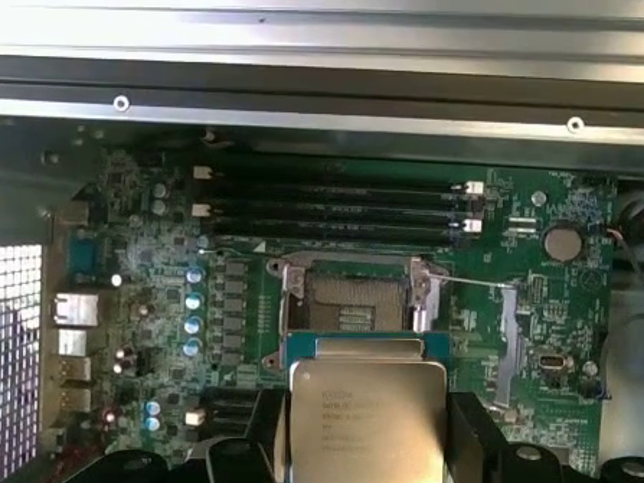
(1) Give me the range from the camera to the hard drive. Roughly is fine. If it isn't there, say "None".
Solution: None
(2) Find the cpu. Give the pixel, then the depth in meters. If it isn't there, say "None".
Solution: x=365, y=433, 0.14 m
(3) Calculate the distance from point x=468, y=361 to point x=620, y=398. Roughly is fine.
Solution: Somewhere around 0.10 m.
